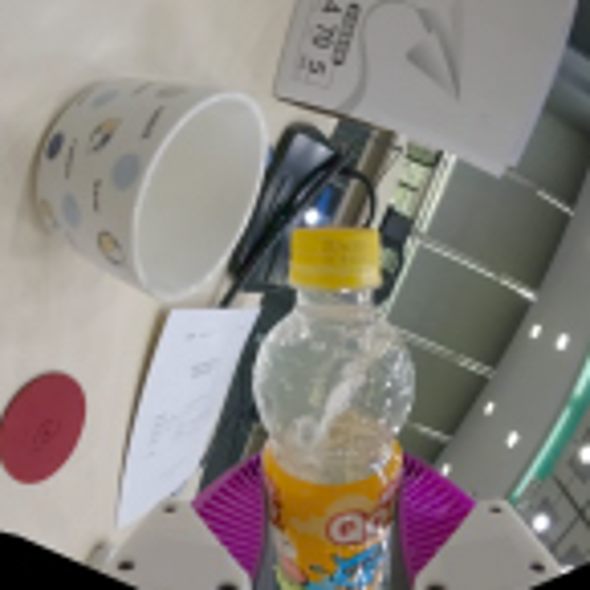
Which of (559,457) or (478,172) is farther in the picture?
(478,172)

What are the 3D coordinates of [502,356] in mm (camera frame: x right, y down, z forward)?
(3109, 894, 4661)

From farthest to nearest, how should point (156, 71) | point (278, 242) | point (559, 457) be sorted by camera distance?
1. point (559, 457)
2. point (278, 242)
3. point (156, 71)

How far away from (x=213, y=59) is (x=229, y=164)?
101 millimetres

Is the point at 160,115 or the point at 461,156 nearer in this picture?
the point at 160,115

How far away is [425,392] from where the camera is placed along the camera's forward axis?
5177mm

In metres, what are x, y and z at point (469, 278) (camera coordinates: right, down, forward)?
(2.451, -0.259, 4.599)

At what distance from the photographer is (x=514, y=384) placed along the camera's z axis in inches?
150.73

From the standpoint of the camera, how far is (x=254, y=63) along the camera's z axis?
0.246 m

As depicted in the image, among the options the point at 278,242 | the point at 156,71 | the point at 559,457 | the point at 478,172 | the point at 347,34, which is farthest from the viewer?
the point at 478,172

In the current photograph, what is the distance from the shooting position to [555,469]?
2.238 metres

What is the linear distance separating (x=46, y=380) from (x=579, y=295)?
170.35 inches

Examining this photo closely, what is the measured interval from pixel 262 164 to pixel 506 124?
0.197 m

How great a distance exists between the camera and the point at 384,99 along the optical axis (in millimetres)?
257

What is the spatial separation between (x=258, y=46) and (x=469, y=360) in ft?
17.874

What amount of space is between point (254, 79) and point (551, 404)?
12.477 feet

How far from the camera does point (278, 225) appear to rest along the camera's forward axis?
38.9cm

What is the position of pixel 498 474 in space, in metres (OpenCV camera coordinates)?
(2.229, 1.990, 3.118)

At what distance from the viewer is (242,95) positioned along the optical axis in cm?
12.9

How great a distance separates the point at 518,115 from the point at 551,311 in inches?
177.58

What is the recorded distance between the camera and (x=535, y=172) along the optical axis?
3900mm

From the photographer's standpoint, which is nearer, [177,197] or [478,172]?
[177,197]

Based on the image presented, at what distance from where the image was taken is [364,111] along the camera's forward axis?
0.271 metres
